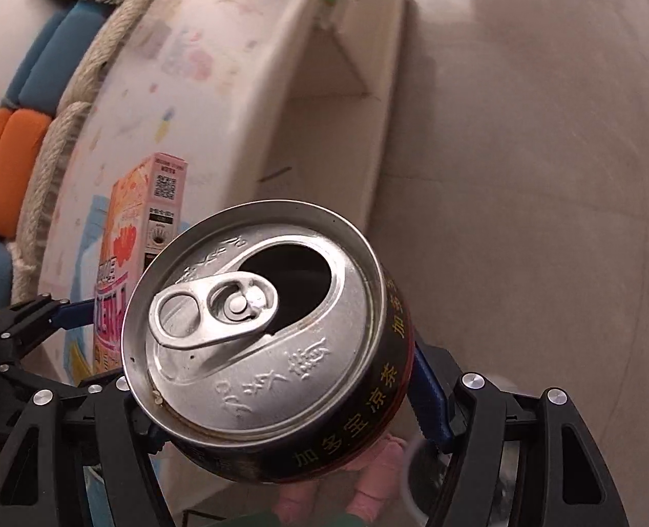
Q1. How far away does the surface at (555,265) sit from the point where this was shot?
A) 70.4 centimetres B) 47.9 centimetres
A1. B) 47.9 centimetres

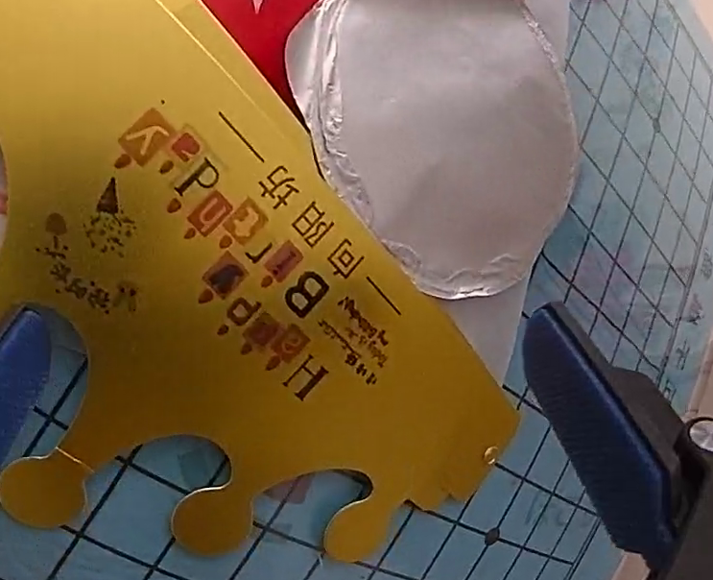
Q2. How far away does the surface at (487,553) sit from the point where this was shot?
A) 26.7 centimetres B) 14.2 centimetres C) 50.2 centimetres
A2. B) 14.2 centimetres

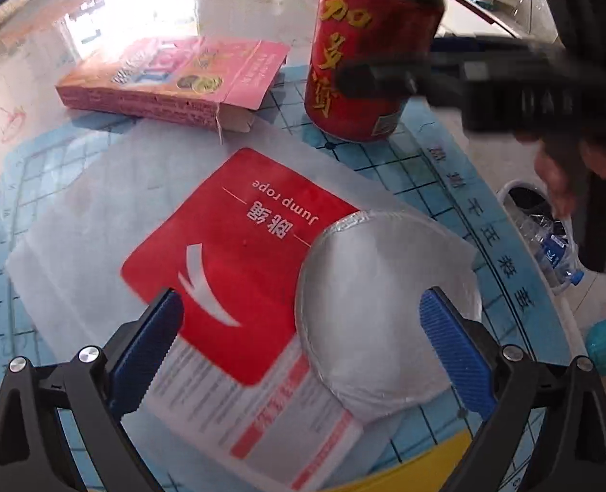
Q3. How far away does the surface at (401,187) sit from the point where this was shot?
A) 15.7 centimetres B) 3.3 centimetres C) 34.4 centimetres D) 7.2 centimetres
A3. A) 15.7 centimetres

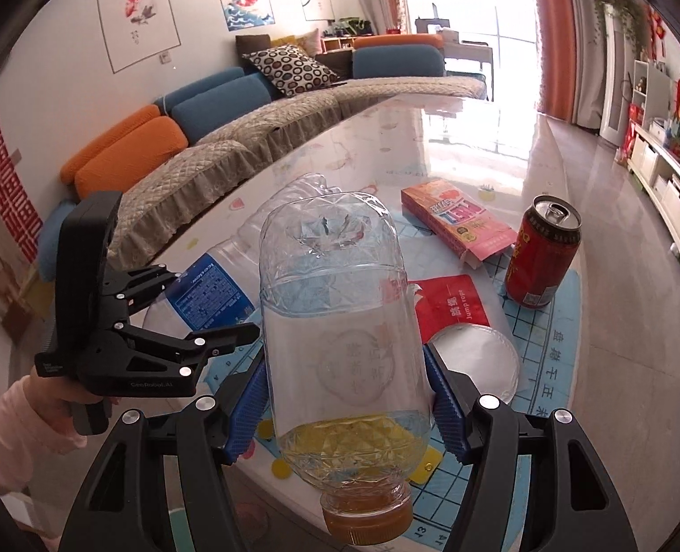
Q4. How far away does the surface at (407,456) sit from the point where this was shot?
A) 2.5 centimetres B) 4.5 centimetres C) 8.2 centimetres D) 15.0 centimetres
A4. C) 8.2 centimetres

